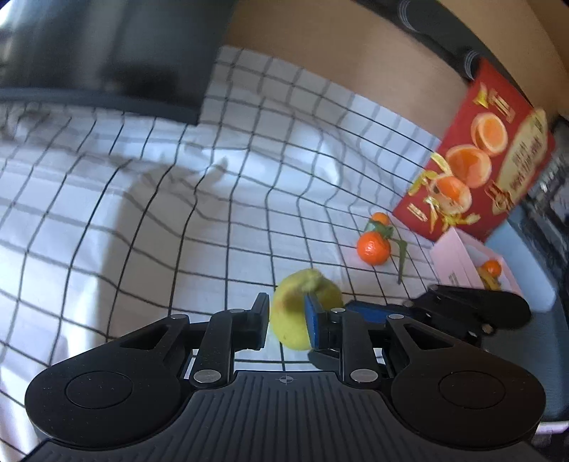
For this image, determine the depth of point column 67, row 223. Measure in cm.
16.2 centimeters

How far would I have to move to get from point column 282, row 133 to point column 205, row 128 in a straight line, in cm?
10.5 centimeters

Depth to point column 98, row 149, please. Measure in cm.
26.9 centimeters

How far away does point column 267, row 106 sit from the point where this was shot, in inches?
13.0 inches

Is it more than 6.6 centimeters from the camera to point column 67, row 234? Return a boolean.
True

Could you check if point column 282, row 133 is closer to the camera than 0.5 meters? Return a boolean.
True

